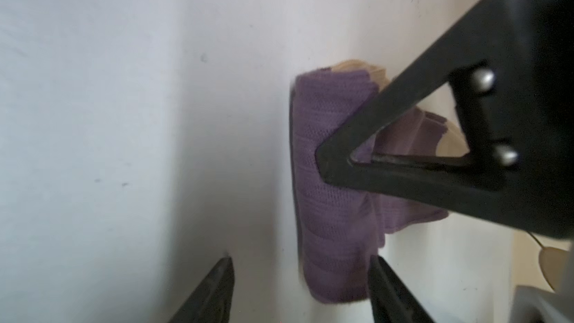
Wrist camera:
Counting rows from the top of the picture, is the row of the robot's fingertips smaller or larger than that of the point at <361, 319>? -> Smaller.
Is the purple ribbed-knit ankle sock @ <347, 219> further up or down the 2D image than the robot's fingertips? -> Up.
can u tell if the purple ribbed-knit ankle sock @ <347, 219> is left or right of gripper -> right
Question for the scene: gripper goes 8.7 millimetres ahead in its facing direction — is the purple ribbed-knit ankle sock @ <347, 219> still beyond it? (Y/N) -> Y.
